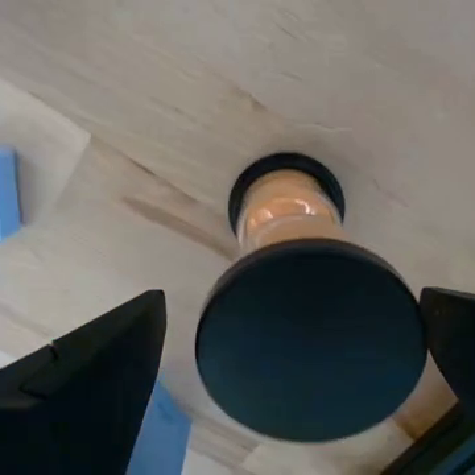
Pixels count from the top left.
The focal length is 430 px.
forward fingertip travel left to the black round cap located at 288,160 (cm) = 7
